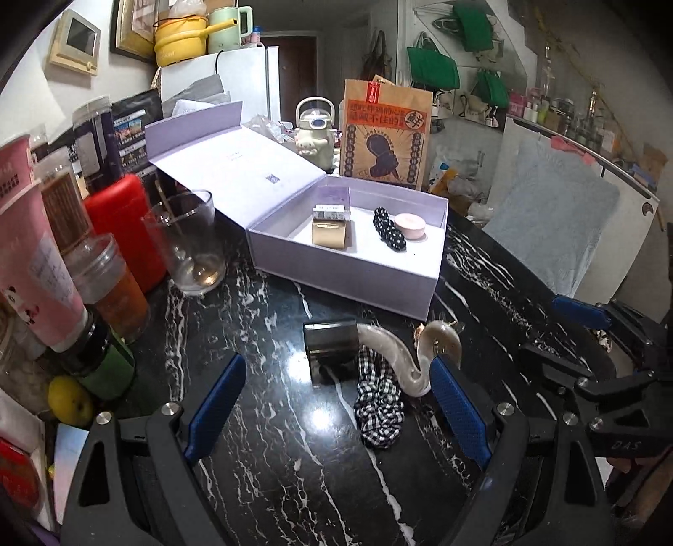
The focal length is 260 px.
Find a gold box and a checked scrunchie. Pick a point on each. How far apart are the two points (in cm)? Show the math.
Gold box: pixel (328, 234), depth ≈ 33.8 cm
Checked scrunchie: pixel (379, 408), depth ≈ 17.5 cm
Offset across the image ≈ 16.5 cm
Depth offset = 33.8 - 17.5 = 16.3 cm
Total distance = √(offset across the image² + depth offset²) = √(16.5² + 16.3²) = 23.2 cm
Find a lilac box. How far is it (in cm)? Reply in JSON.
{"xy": [260, 185], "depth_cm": 34.5}
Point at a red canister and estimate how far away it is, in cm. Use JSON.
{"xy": [127, 213], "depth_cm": 22.4}
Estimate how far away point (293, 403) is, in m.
0.20
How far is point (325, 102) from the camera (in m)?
0.52
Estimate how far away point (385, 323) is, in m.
0.27
